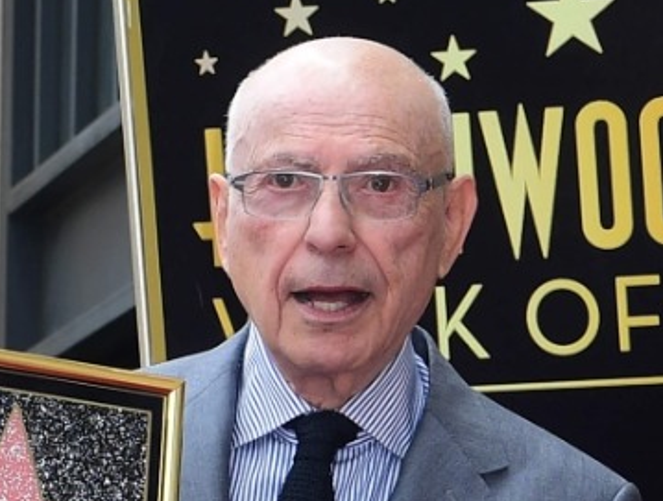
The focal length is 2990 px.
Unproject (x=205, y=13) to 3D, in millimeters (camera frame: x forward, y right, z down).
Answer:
(5547, -231, -436)

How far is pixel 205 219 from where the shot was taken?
5.53 metres

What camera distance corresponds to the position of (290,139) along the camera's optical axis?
3.99 meters

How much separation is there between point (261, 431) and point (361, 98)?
475 millimetres

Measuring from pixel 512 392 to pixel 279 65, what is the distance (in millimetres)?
1469

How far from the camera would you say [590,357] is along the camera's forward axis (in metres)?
5.34

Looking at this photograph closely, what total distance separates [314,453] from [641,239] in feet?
4.84

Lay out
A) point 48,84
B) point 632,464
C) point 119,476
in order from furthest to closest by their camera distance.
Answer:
point 48,84, point 632,464, point 119,476

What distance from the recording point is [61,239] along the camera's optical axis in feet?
50.4

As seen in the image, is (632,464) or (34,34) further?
(34,34)

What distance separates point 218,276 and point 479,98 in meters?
0.58

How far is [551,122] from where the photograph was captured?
5.36 m

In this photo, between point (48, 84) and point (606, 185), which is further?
point (48, 84)

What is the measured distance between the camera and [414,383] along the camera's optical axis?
164 inches

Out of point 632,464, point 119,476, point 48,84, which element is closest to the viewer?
point 119,476

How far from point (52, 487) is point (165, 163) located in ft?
5.62

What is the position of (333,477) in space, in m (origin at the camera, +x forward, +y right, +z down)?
(4.04, 0.00, 0.31)

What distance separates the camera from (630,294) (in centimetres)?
533

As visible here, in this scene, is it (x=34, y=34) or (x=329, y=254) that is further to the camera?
(x=34, y=34)

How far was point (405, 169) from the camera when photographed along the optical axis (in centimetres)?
401

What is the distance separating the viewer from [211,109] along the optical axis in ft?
18.2

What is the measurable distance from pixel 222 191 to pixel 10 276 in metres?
11.7

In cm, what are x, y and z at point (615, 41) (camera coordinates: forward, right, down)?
(532, 51, -37)
